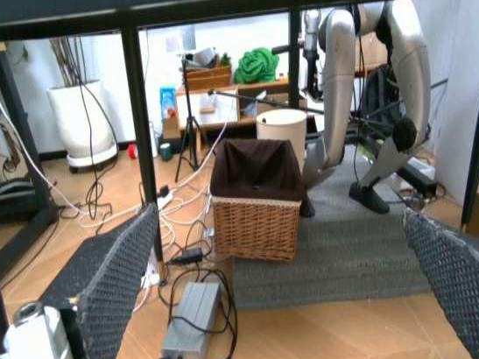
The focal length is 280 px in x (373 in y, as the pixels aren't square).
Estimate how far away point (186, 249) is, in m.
1.314
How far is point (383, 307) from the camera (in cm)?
100.1
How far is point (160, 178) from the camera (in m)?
2.063
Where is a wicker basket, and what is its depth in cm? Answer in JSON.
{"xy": [257, 229], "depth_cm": 99.9}
